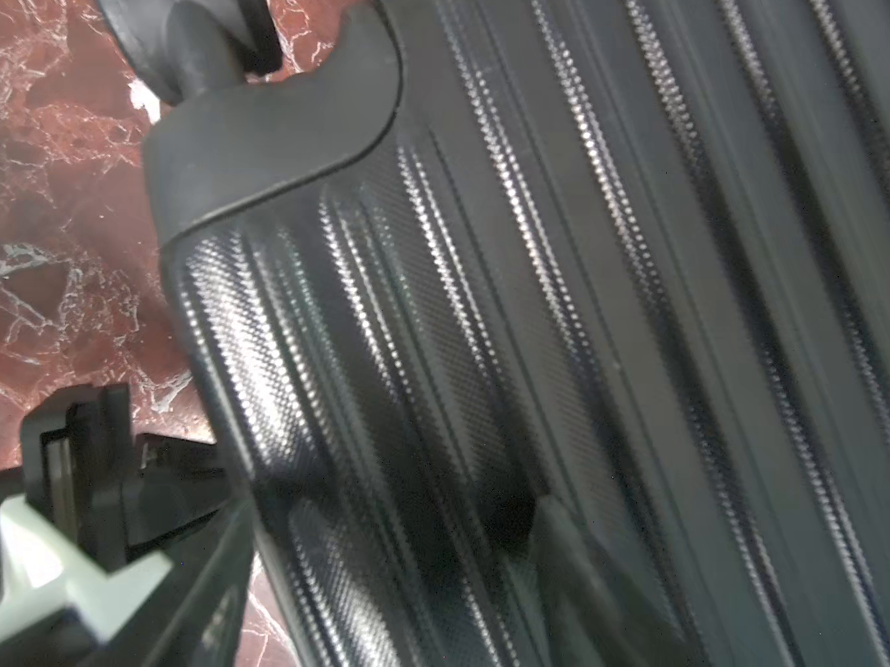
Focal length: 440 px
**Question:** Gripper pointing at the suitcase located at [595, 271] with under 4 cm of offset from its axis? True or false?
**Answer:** false

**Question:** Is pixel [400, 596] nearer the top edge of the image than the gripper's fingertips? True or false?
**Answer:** false

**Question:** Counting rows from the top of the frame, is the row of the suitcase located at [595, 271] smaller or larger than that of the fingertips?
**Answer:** smaller

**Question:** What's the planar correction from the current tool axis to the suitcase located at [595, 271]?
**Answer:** right 4.3 cm, up 4.5 cm

